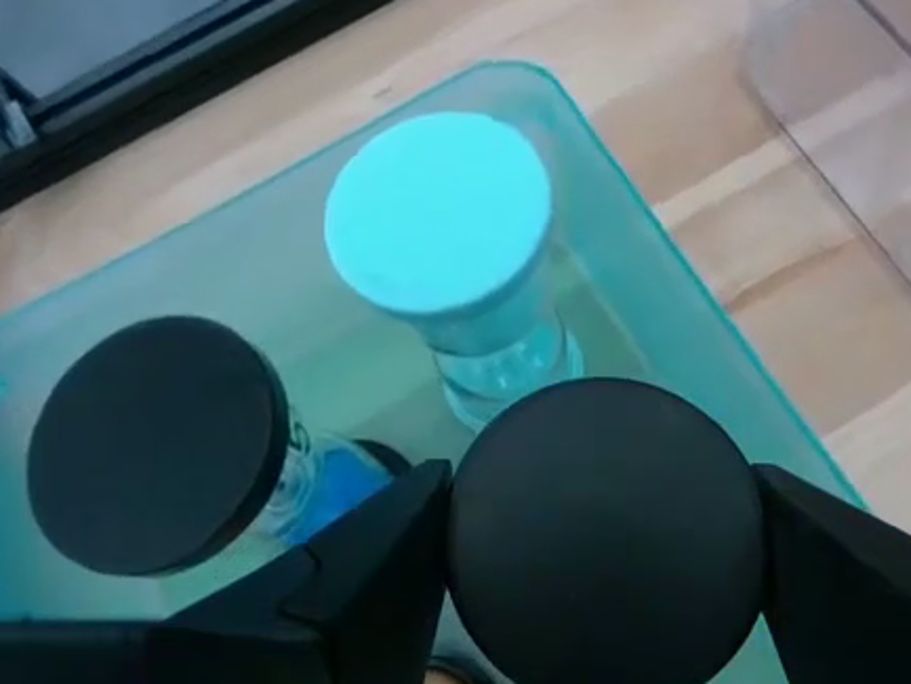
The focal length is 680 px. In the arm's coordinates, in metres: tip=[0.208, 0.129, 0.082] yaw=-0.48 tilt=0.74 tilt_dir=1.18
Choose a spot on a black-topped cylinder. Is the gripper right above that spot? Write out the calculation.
Black-topped cylinder: at (600, 546)
Going straight down, the gripper lands at: (594, 491)
Gap right in the picture ≈ 0.000 m
Gap up in the picture ≈ -0.011 m
Picture right, in the arm's axes = (cos(yaw), sin(yaw)) = (cos(-0.48), sin(-0.48)) = (0.887, -0.462)
Picture up, in the arm's axes = (-sin(yaw), cos(yaw)) = (0.462, 0.887)
Move = gap right × picture right + gap up × picture up = 0.000 × (0.887, -0.462) + (-0.011) × (0.462, 0.887) = (-0.005, -0.010) m
Target = tip + move = (0.208, 0.129) + (-0.005, -0.010) = (0.203, 0.119) m
Distance to move = √((-0.005)² + (-0.010)²) = 0.011 m
Lined up (within 0.02 m)? 0.011 < 0.02, so yes
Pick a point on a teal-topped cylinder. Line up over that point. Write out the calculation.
Teal-topped cylinder: at (438, 209)
Going straight down, the gripper lands at: (594, 491)
Gap right in the picture ≈ -0.026 m
Gap up in the picture ≈ 0.053 m
Picture right, in the arm's axes = (cos(yaw), sin(yaw)) = (cos(-0.48), sin(-0.48)) = (0.887, -0.462)
Picture up, in the arm's axes = (-sin(yaw), cos(yaw)) = (0.462, 0.887)
Move = gap right × picture right + gap up × picture up = -0.026 × (0.887, -0.462) + 0.053 × (0.462, 0.887) = (0.001, 0.059) m
Target = tip + move = (0.208, 0.129) + (0.001, 0.059) = (0.209, 0.188) m
Distance to move = √(0.001² + 0.059²) = 0.059 m
Lined up before the move (within 0.02 m)? 0.059 ≥ 0.02, so no
